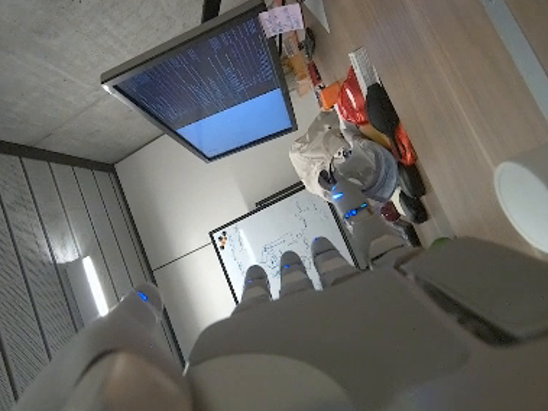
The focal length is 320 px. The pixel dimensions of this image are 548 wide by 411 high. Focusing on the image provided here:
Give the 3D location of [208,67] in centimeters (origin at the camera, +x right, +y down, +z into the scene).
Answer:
(-15.0, -28.3, 70.5)

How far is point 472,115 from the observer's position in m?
0.32

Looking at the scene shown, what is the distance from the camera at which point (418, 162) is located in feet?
2.10

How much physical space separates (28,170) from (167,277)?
3.762 ft

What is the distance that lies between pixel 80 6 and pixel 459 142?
1.34m

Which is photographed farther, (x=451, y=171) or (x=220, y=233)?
(x=220, y=233)

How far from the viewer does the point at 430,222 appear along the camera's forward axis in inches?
28.27

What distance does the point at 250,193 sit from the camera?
7.711 feet

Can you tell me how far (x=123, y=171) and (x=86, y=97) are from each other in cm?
93.7

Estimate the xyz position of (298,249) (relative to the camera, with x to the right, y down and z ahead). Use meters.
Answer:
(0.130, 0.246, 1.974)

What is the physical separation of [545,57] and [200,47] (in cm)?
56.5

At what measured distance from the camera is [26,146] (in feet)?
5.55

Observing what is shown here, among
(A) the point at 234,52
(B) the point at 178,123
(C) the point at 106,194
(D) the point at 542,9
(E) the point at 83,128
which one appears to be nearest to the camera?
(D) the point at 542,9

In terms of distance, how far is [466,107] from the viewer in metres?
0.32

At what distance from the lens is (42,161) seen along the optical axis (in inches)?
69.14

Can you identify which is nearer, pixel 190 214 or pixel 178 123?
pixel 178 123

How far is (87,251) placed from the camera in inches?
71.92

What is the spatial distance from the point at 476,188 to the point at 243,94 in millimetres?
634

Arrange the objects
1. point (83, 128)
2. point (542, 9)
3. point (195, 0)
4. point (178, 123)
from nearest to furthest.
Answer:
point (542, 9) < point (178, 123) < point (195, 0) < point (83, 128)

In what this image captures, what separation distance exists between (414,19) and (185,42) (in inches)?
17.26

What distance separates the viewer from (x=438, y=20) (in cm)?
30.1

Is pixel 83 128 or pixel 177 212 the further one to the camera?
pixel 177 212

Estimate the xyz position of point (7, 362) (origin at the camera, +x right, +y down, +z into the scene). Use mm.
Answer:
(-1107, 602, 1163)
